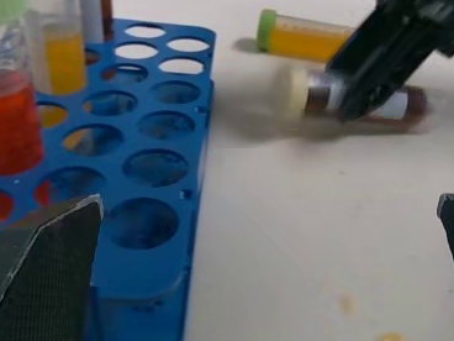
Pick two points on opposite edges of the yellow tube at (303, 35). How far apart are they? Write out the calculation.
Physical size ≈ 3.3 cm
Edge pixels: (299, 58), (307, 20)
Size in the image = sqrt((307 - 299)^2 + (58 - 20)^2) = 39 px
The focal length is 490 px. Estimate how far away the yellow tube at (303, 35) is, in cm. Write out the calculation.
Distance from the camera = focal length * physical size / size in the image = 490 * 3.3 / 39 = 41.5 cm
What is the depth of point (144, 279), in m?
0.158
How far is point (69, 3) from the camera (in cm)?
23.2
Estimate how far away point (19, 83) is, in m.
0.183
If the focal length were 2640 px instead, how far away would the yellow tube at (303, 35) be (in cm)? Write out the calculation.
Distance from the camera = focal length * physical size / size in the image = 2640 * 3.3 / 39 = 223.4 cm
